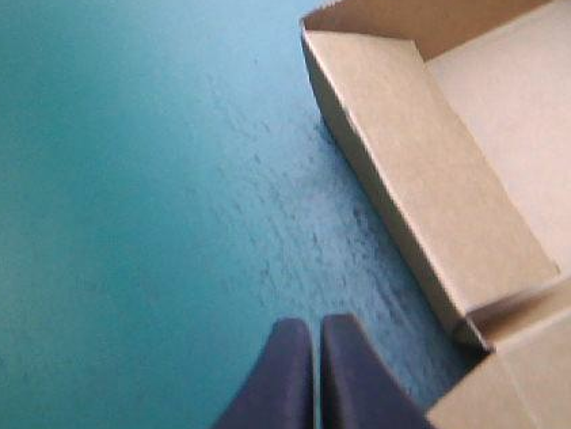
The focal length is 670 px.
farther object (point 427,2 | point 160,163): point 160,163
point 347,428 depth value (inches): 3.2
larger camera distance point 233,84 or point 412,360: point 233,84
3D distance between point 247,340 and point 412,360 (inches): 4.1
